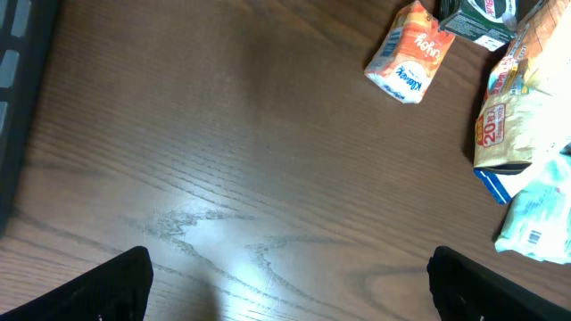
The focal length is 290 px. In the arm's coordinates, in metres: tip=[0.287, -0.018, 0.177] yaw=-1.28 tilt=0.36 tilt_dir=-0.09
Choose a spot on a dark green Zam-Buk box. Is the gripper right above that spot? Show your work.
Dark green Zam-Buk box: at (476, 19)
Where the gripper would land: (259, 173)
Gap right in the picture: about 0.177 m
Gap up in the picture: about 0.135 m
Picture right, in the arm's axes = (cos(yaw), sin(yaw)) = (cos(-1.28), sin(-1.28)) = (0.287, -0.958)
Picture up, in the arm's axes = (-sin(yaw), cos(yaw)) = (0.958, 0.287)
Move = gap right * picture right + gap up * picture up = 0.177 * (0.287, -0.958) + 0.135 * (0.958, 0.287) = (0.180, -0.131) m
New position = tip + move = (0.287, -0.018) + (0.180, -0.131) = (0.467, -0.149) m
Length of the move = sqrt(0.180^2 + (-0.131)^2) = 0.223 m
Lined up (within 0.02 m)? 0.223 >= 0.02, so no
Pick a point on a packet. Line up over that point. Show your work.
Packet: at (403, 66)
Where the gripper would land: (259, 173)
Gap right in the picture: about 0.121 m
Gap up in the picture: about 0.096 m
Picture right, in the arm's axes = (cos(yaw), sin(yaw)) = (cos(-1.28), sin(-1.28)) = (0.287, -0.958)
Picture up, in the arm's axes = (-sin(yaw), cos(yaw)) = (0.958, 0.287)
Move = gap right * picture right + gap up * picture up = 0.121 * (0.287, -0.958) + 0.096 * (0.958, 0.287) = (0.127, -0.088) m
New position = tip + move = (0.287, -0.018) + (0.127, -0.088) = (0.414, -0.106) m
Length of the move = sqrt(0.127^2 + (-0.088)^2) = 0.155 m
Lined up already (within 0.02 m)? 0.155 >= 0.02, so no
